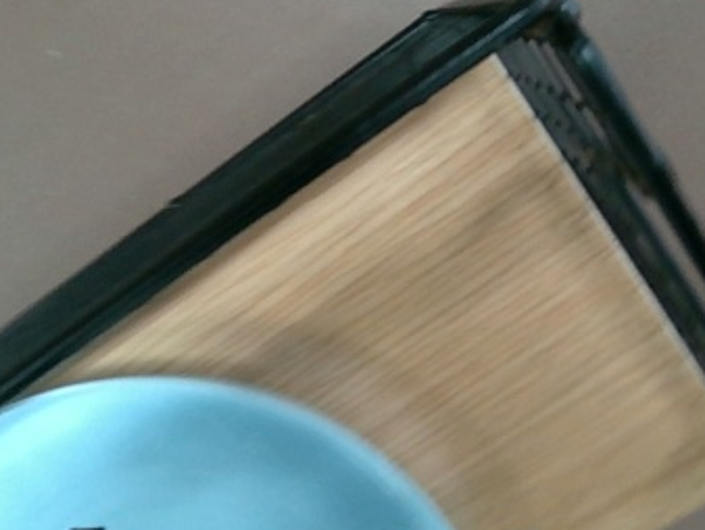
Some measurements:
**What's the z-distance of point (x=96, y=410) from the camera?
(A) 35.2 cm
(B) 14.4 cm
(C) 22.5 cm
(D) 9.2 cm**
C

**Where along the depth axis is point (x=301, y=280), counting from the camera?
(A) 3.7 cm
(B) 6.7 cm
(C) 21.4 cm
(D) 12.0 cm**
C

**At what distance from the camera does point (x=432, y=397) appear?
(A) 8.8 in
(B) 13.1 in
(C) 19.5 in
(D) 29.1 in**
A

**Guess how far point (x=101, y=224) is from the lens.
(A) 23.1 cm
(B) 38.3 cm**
B

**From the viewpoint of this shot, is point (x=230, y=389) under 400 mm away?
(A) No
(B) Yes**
B

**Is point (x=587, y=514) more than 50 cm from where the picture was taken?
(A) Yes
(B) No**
B

